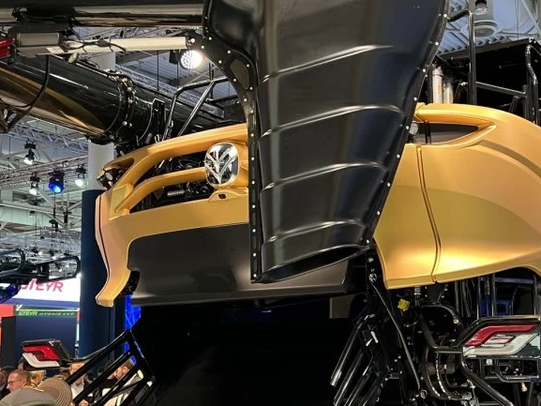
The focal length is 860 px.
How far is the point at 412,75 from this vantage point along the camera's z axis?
118 inches

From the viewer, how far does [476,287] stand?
12.2 feet

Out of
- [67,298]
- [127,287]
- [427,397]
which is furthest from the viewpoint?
[67,298]

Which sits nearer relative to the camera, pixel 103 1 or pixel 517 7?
pixel 103 1

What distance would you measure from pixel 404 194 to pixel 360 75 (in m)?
0.68

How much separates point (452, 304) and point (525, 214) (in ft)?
1.62

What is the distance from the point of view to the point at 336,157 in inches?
112

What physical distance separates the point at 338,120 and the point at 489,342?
990mm

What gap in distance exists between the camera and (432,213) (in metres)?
3.38

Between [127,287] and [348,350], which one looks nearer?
[348,350]

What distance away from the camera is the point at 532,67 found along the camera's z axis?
4.28 meters

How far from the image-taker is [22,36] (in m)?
3.18

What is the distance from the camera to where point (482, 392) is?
374 centimetres

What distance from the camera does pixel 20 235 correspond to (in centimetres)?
3035

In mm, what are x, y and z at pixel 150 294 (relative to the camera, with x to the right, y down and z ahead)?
(-543, 418, 3934)

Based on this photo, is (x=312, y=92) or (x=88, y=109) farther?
(x=88, y=109)

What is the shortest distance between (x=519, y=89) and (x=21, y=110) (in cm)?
283

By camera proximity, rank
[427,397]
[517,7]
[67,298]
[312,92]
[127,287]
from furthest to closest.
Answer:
1. [67,298]
2. [517,7]
3. [127,287]
4. [427,397]
5. [312,92]

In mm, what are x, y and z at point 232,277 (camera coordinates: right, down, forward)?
(-161, 314, 3651)

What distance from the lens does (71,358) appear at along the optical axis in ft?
15.0

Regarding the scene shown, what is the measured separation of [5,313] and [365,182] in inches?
1182

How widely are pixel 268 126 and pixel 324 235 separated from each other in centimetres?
46

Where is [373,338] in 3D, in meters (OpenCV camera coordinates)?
(0.42, 0.56, 3.50)
